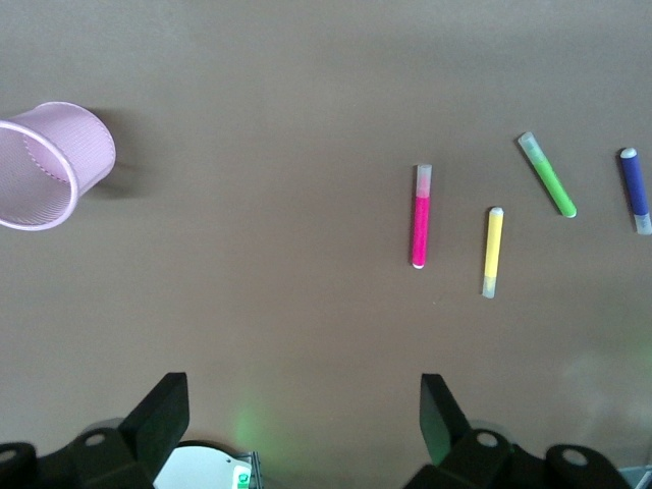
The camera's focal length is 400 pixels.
Which half of the picture (right or left) would you mask so that the pink cup disappears?
left
Does the pink cup appear somewhere other than right of the photo's centre?
yes
